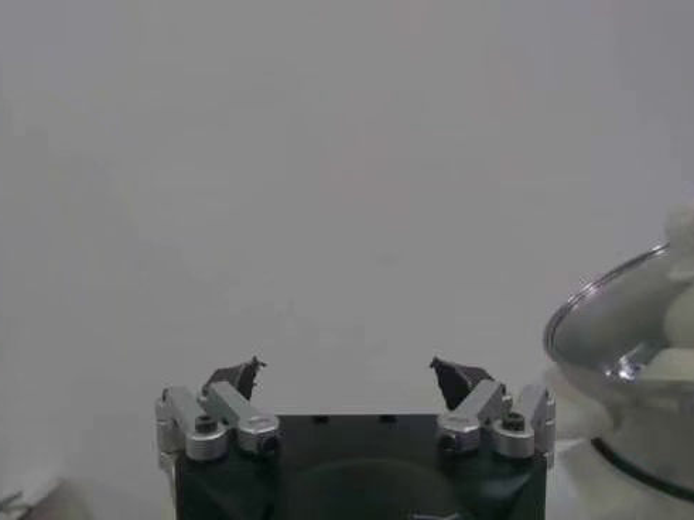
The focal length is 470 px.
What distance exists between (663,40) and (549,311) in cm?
36.4

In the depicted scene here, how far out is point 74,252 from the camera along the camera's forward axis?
64.4 centimetres

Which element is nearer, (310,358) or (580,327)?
(580,327)

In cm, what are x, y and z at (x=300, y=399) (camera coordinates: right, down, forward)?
(-6.6, 19.5, 64.9)

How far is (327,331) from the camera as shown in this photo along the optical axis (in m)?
0.64

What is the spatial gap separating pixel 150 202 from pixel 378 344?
1.221ft

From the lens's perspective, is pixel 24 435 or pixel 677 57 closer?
pixel 677 57

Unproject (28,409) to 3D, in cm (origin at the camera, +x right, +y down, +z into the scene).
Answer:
(-47.5, 22.3, 66.2)

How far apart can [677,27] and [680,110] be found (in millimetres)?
100

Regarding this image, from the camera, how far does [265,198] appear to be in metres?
0.63

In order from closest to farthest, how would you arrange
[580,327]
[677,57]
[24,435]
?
[580,327] → [677,57] → [24,435]

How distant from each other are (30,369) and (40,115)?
0.37 m

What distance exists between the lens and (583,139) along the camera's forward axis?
0.61 metres

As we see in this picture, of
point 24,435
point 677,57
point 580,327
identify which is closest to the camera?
point 580,327

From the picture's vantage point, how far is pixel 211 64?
0.62 m

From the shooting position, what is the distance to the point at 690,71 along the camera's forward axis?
1.955 ft

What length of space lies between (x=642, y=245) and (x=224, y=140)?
22.33 inches

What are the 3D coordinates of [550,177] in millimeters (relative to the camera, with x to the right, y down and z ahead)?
(262, -107, 614)

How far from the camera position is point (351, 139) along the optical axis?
0.62 meters

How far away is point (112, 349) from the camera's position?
0.65 meters

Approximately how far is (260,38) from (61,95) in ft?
0.96

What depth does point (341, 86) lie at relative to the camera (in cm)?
61.5
